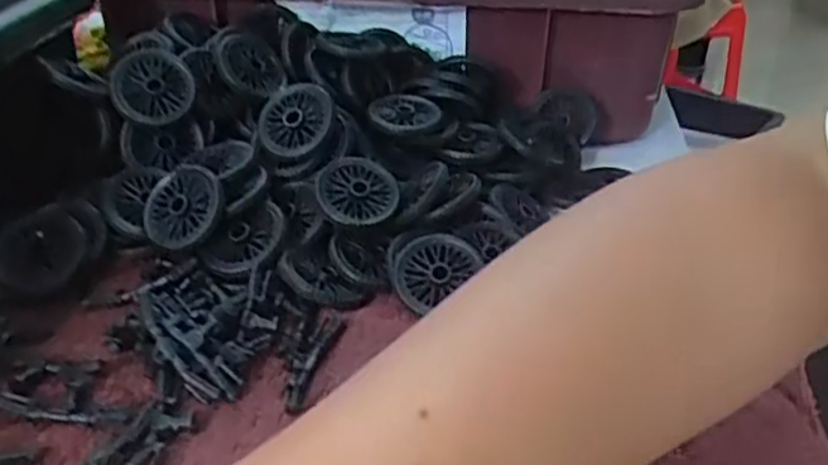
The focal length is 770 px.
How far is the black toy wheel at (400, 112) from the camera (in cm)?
39.7
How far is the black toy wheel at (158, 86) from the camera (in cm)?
36.3
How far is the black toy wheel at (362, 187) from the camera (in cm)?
34.6
